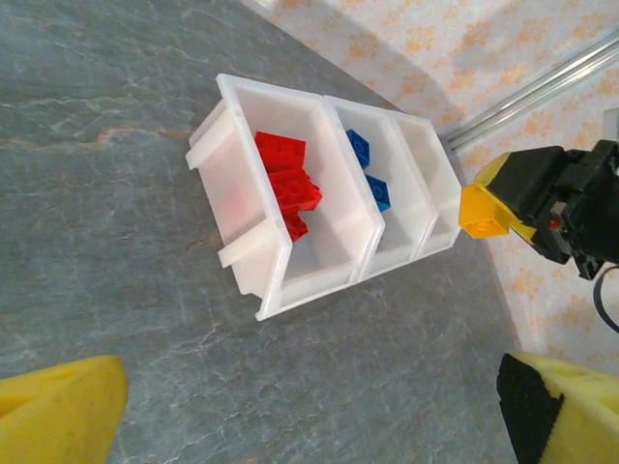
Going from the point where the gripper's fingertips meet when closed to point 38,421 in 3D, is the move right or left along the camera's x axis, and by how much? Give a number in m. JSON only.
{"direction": "left", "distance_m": 0.049}

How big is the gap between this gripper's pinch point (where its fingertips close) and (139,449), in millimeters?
188

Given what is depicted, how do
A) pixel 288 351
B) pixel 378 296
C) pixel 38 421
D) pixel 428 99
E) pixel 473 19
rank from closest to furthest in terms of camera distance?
pixel 38 421, pixel 288 351, pixel 378 296, pixel 473 19, pixel 428 99

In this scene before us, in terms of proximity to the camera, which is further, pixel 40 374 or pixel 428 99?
pixel 428 99

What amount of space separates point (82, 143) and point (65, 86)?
0.049 metres

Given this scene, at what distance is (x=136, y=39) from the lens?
345 millimetres

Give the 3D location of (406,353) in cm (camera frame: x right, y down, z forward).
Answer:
(11.5, 13.6, 42.9)

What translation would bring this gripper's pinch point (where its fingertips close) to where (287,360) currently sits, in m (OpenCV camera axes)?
(-0.015, 0.072, 0.225)

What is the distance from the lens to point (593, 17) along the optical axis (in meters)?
0.612

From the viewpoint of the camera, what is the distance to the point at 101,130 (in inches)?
11.29

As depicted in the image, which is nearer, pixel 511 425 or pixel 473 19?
pixel 511 425

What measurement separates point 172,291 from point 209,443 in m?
0.106

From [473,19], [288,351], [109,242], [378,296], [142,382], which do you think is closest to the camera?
[142,382]

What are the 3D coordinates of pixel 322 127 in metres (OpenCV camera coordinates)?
(0.017, -0.100, 0.358)

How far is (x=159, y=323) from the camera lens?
260 millimetres

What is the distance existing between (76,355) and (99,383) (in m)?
0.165

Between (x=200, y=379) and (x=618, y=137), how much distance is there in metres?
0.348

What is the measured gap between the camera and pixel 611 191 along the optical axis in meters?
0.255

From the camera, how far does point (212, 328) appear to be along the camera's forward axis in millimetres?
285

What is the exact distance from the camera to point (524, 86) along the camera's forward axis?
0.733m

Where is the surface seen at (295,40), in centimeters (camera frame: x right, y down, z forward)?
(-1.3, -27.6, 54.1)

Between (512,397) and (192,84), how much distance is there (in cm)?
37.2

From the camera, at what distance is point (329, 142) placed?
35.5 cm

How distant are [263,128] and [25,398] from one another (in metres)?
0.308

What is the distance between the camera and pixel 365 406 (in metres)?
0.355

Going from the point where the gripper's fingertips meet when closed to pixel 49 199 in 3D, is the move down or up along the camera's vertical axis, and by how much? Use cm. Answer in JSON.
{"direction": "up", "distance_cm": 5.6}

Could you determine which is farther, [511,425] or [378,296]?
[378,296]
